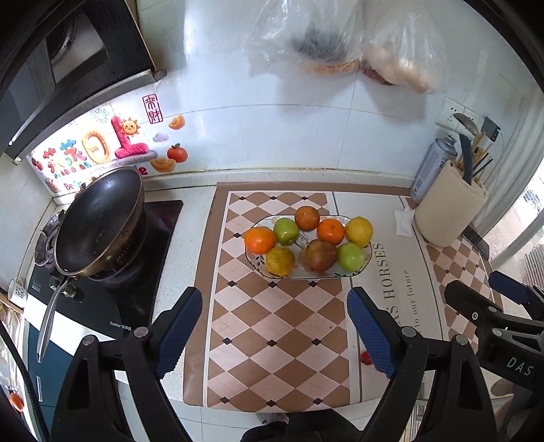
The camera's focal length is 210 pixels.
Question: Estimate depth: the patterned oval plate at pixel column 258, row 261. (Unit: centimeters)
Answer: Depth: 42.4 cm.

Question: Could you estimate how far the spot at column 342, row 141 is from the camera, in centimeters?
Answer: Roughly 47.9 cm.

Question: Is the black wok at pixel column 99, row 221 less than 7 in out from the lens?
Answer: no

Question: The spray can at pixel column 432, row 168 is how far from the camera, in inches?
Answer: I'd say 17.2 in.

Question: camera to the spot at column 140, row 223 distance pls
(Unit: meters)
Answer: The spot at column 140, row 223 sits about 0.402 m away.

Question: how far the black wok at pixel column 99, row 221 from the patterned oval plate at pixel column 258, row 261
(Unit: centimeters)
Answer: Approximately 45.4 cm.

